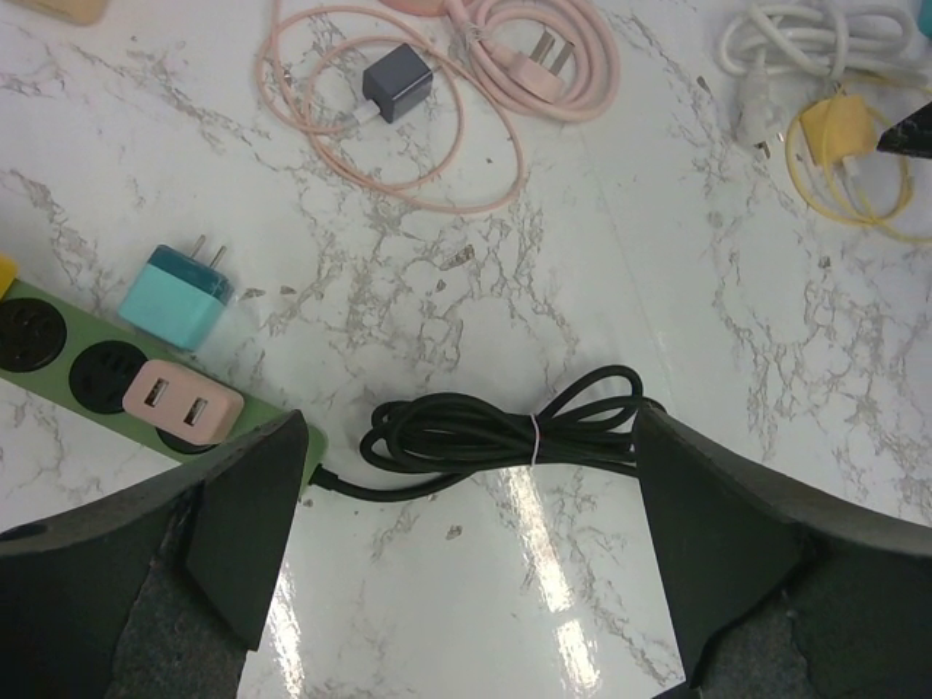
**In gripper-forward terms, how far away is the green power strip at (47, 382) from the tips in inches? Digits only.**
3.3

**Lateral offset, tool tip to the green power strip at (47, 382) in inches? Digits only. Use signs: + is right.**
-8.2

